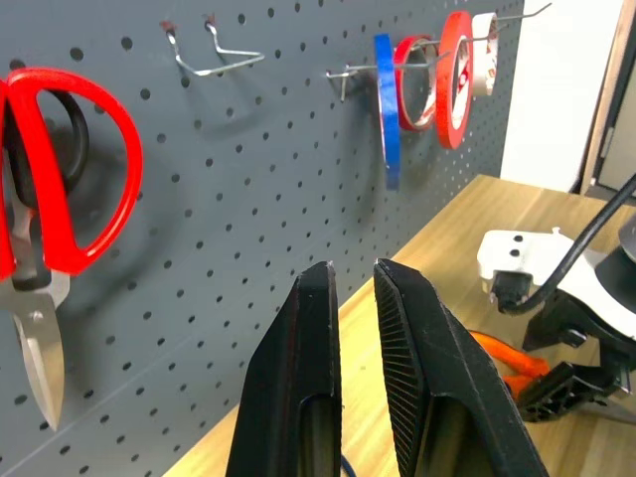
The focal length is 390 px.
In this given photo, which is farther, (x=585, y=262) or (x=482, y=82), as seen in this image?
(x=482, y=82)

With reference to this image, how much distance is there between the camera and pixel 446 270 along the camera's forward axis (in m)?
0.440

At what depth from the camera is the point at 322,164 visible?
32.2cm

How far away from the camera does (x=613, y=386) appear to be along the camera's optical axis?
0.239 metres

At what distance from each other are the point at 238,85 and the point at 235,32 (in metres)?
0.030

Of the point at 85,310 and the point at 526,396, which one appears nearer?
the point at 85,310

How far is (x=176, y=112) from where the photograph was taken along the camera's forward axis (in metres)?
0.215

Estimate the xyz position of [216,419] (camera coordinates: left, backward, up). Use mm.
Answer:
(83, -326, -148)

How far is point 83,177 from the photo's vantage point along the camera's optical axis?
18.9 cm

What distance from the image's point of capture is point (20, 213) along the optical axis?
15.3 centimetres

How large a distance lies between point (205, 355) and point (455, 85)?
316mm

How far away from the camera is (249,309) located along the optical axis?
12.39 inches

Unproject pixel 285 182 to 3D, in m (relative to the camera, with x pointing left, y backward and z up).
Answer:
(0.022, -0.298, 0.046)

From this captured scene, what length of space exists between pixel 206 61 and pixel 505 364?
32.5cm

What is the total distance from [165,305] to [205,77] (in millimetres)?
143

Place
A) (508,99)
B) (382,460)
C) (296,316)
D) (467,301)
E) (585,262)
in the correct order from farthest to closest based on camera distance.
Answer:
(508,99) > (467,301) > (382,460) > (585,262) > (296,316)

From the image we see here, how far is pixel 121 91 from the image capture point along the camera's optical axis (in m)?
0.192

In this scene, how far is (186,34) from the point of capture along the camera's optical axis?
0.206 meters

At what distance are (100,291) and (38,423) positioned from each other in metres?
0.082

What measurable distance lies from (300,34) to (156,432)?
300 millimetres

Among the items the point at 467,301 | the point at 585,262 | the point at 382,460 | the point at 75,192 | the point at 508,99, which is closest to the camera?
the point at 75,192

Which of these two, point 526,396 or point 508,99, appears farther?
point 508,99

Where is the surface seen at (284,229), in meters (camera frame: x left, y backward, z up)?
(0.024, -0.314, 0.011)
